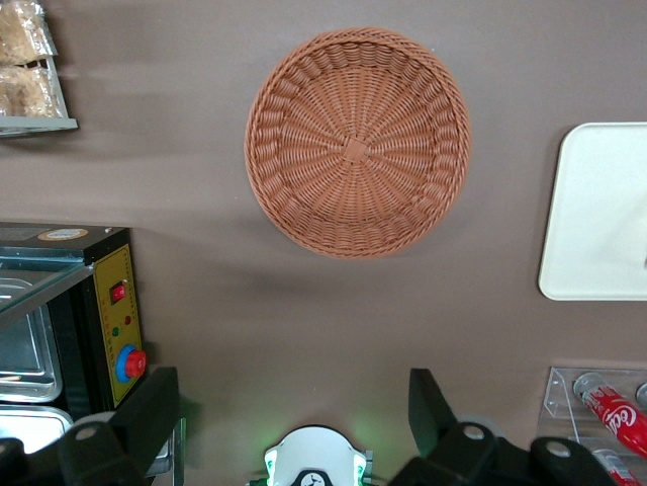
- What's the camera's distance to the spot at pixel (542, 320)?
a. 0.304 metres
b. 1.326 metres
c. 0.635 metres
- c
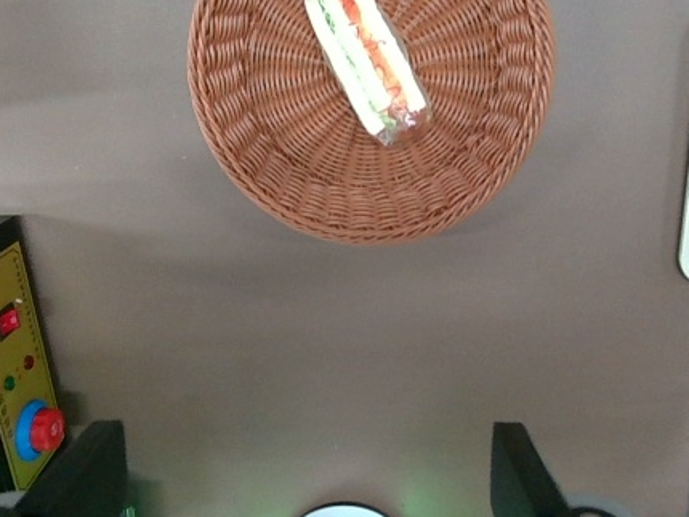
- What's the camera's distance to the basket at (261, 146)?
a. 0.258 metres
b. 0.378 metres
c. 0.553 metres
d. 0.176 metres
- c
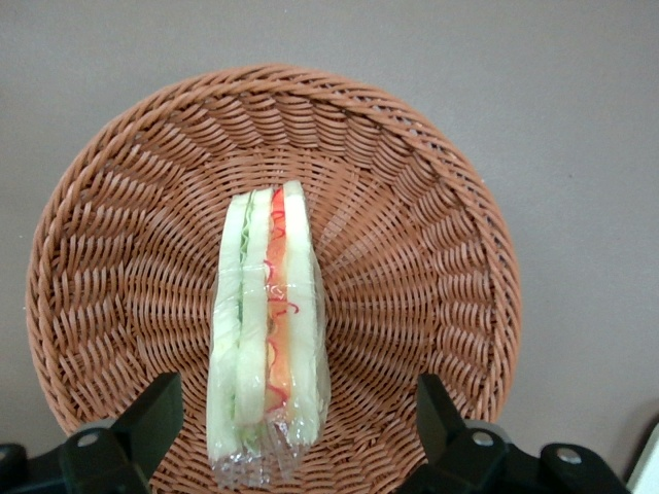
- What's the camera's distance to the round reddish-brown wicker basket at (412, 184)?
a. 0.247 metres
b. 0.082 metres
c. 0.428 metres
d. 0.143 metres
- a
